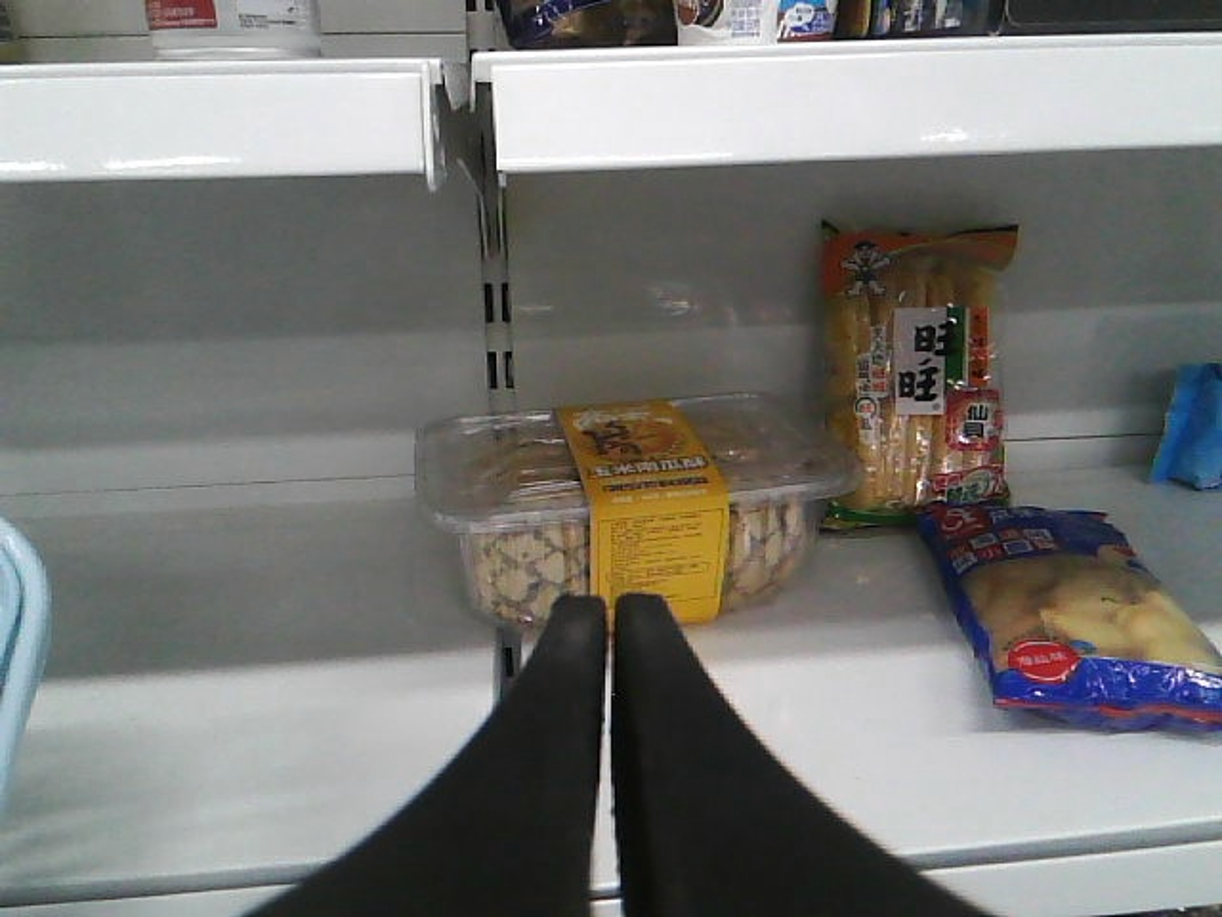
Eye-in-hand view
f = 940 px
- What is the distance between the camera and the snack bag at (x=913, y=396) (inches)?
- I'd say 24.6 inches.
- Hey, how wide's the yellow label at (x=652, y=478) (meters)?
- I'd estimate 0.072 meters.
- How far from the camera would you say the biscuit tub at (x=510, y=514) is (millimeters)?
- I'd estimate 477 millimeters.
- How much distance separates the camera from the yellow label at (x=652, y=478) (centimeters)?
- The depth is 50.2 centimeters.
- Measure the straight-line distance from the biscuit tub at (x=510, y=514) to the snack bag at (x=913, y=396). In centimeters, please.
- Around 29.9 centimeters, point to point.
